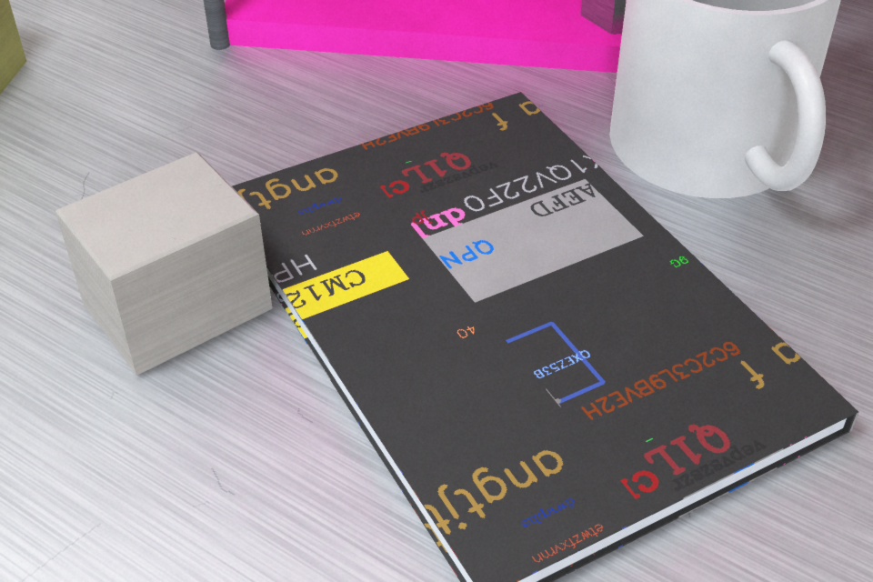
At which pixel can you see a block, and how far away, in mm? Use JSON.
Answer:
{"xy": [166, 260], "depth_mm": 402}

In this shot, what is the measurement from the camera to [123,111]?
0.55 meters

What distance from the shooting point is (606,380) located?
16.10 inches

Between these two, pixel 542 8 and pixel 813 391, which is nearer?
pixel 813 391

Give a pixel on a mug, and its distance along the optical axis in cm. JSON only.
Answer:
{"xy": [722, 94], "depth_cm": 46.3}

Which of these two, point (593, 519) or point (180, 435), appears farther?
point (180, 435)

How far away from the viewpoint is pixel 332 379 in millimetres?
423

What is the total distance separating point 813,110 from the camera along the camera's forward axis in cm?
43.2

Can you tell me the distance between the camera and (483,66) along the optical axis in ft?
1.88

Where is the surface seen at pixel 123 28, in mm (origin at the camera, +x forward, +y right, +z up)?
(599, -162, 136)

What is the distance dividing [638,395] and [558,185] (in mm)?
118

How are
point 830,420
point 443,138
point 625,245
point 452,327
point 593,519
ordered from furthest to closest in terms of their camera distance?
point 443,138 > point 625,245 > point 452,327 > point 830,420 > point 593,519

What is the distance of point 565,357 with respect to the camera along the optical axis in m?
0.42

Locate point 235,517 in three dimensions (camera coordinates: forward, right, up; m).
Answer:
(0.381, -0.066, -0.075)

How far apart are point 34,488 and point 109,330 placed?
67mm

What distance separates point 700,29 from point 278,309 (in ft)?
0.64

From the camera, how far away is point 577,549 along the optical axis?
1.177 ft

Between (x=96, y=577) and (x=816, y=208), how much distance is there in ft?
1.06

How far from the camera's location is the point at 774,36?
1.457 feet
